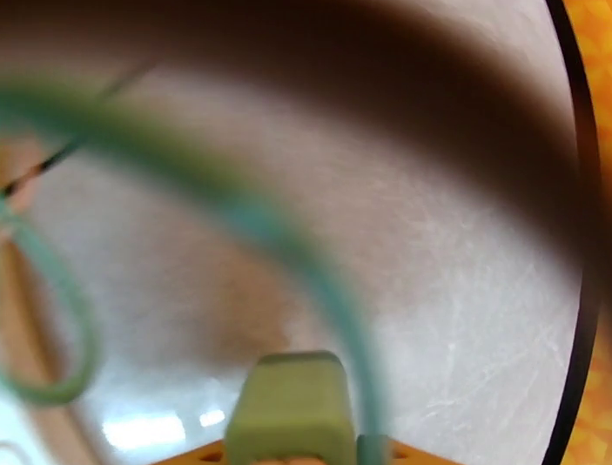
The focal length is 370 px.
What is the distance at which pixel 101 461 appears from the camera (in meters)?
0.099

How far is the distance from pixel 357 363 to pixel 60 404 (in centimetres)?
11.5

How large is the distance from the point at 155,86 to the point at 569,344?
1.035 ft

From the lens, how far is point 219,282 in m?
0.116

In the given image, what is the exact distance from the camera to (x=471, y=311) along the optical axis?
0.164 meters

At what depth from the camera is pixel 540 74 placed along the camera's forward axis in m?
0.188

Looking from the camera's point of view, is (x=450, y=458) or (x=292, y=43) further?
(x=450, y=458)

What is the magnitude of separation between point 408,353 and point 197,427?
0.093m

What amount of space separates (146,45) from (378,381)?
0.514ft

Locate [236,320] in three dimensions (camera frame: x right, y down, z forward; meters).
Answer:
(-0.023, 0.029, 0.119)

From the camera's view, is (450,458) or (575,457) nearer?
(450,458)

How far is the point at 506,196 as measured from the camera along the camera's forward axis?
6.71 inches

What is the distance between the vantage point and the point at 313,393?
0.232ft

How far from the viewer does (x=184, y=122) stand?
0.357 feet

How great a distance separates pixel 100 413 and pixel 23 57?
128 millimetres

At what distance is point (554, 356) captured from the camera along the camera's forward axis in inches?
8.31

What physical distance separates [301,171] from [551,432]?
0.320 m

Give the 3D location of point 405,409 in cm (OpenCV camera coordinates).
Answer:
(4.7, 8.1, 15.1)

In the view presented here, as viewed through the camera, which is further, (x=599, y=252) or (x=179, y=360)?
(x=599, y=252)

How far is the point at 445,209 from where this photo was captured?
0.500 ft

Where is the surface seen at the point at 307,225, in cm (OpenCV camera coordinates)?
(0.1, -0.2, 12.7)

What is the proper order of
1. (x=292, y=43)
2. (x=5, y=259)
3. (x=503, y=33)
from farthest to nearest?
(x=503, y=33), (x=292, y=43), (x=5, y=259)

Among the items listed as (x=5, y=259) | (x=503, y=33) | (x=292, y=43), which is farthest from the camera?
(x=503, y=33)
